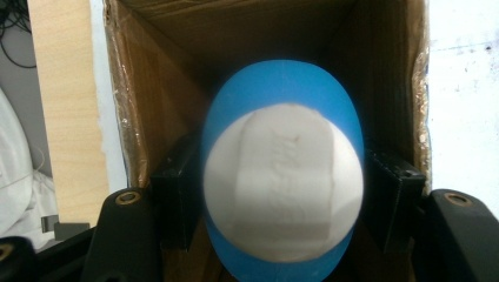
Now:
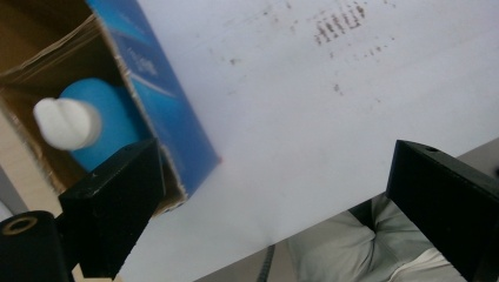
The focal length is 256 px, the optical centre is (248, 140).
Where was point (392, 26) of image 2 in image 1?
out of view
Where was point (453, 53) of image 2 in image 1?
out of view
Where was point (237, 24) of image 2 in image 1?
[438, 48]
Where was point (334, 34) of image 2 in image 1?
out of view
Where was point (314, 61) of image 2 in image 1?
out of view
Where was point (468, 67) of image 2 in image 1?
out of view
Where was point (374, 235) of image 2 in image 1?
out of view
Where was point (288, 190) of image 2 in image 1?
out of view
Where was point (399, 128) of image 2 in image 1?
out of view
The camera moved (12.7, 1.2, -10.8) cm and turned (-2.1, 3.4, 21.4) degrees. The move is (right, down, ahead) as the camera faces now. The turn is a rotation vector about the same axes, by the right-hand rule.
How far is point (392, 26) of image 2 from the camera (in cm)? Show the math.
Same point in image 1: out of view, so can't triangulate
Estimated depth ~ 33.2 cm
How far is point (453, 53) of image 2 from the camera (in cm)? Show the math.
Same point in image 1: out of view, so can't triangulate
Estimated depth ~ 33.3 cm
